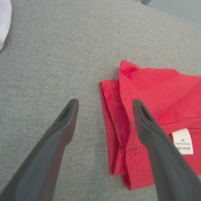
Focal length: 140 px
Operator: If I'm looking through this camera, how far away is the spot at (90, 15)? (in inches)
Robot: Roughly 9.3 in.
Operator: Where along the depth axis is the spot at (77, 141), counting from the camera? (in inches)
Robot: Roughly 5.8 in.
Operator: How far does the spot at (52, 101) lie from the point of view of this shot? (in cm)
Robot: Roughly 15.5 cm.
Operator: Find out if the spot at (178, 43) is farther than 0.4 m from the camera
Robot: No.
